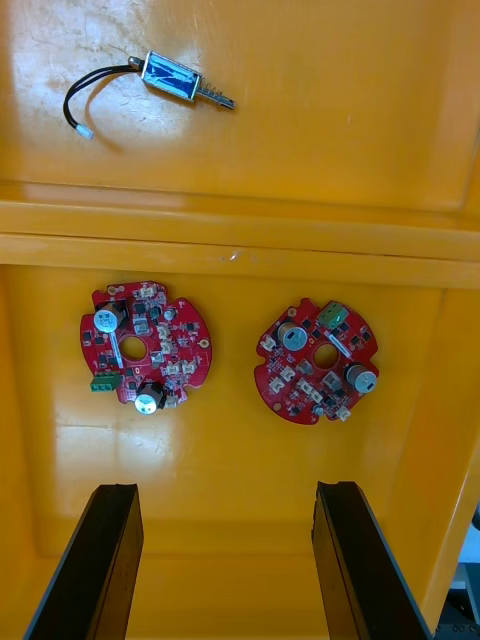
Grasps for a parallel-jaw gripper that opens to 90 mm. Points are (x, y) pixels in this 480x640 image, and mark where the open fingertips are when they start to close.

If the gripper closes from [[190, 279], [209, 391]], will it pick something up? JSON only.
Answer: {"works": true}

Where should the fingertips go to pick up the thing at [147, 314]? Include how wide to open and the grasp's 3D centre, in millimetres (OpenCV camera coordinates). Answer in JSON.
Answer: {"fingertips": [[88, 374], [217, 367]], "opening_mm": 90, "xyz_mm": [-54, 43, 276]}

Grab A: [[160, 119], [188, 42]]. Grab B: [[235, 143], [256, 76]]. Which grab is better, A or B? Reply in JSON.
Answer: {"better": "A", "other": "misses"}

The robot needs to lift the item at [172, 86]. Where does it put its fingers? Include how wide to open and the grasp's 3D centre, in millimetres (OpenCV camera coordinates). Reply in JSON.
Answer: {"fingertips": [[181, 121], [202, 53]], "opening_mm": 37, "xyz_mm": [-22, -126, 222]}

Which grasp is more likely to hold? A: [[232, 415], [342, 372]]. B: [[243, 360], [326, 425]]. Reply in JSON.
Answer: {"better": "B", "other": "finger_hits_object"}

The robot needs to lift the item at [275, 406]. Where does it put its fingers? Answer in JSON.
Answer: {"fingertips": [[283, 425], [378, 359]]}

